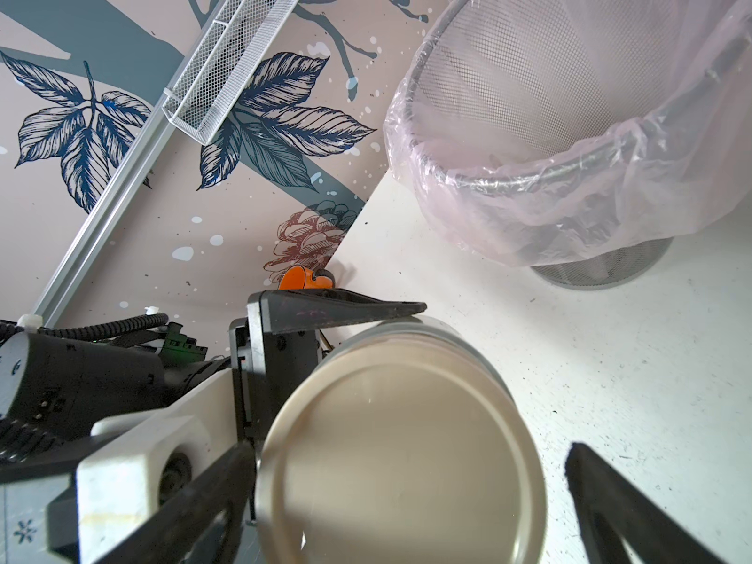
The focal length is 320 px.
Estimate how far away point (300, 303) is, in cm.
15.9
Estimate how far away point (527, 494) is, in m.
0.09
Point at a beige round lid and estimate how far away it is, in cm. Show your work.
Pixel: (400, 473)
Endpoints: (263, 448), (534, 448)
Size in the image = 534 - 263 = 271 px
Physical size ≈ 7.5 cm
Depth = focal length * physical size / size in the image = 320 * 7.5 / 271 = 8.9 cm
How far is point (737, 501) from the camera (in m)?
0.28
